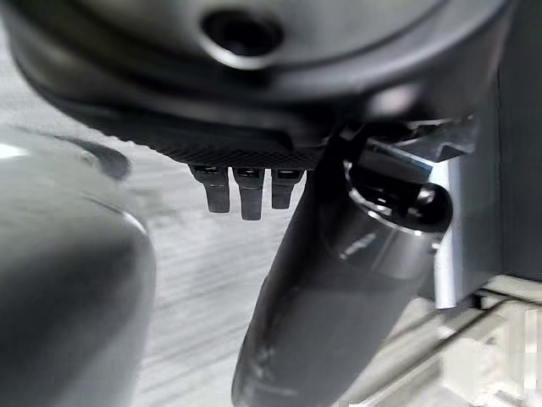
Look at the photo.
From where this photo was taken, how far away is the spot at pixel <261, 153>? A rough figure will do. Answer in a sentence.
=> It's 0.07 m away.
how far between the spot at pixel <455, 125> and the spot at pixel <295, 361>
A rough figure will do. Tell me briefly.
=> Roughly 0.07 m in a straight line.
Need to know if the spot at pixel <59, 79> is further from the camera than the spot at pixel <250, 269>.
=> no
I want to know how far the spot at pixel <11, 20> is from the camera. A rough figure will do. Tell me briefly.
=> Looks like 0.04 m.
What distance is there between the spot at pixel <59, 79> and the spot at pixel <261, 153>? A rough figure will do. Tell me briefly.
=> Looks like 0.04 m.
